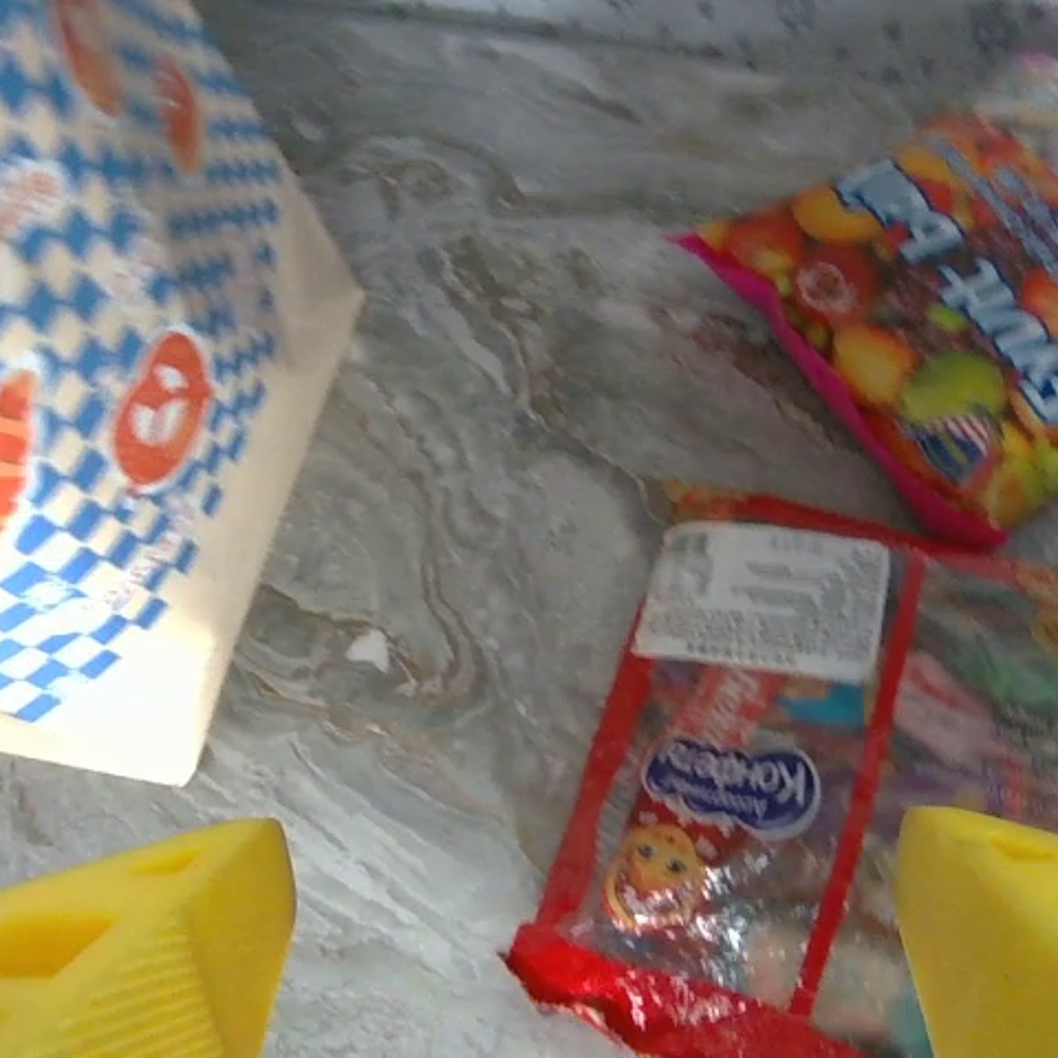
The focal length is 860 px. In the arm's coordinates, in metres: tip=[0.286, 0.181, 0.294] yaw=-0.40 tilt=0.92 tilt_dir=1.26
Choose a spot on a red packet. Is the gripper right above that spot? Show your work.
Red packet: pixel (847, 728)
Spot straight below the gripper: (673, 935)
Offset right in the picture ≈ 0.067 m
Offset up in the picture ≈ 0.066 m
Picture right, in the arm's axes = (cos(yaw), sin(yaw)) = (cos(-0.40), sin(-0.40)) = (0.921, -0.389)
Picture up, in the arm's axes = (-sin(yaw), cos(yaw)) = (0.389, 0.921)
Move = offset right × picture right + offset up × picture up = 0.067 × (0.921, -0.389) + 0.066 × (0.389, 0.921) = (0.087, 0.035) m
Target = tip + move = (0.286, 0.181) + (0.087, 0.035) = (0.373, 0.216) m
Length of the move = √(0.087² + 0.035²) = 0.094 m
Lined up (within 0.02 m)? 0.094 ≥ 0.02, so no
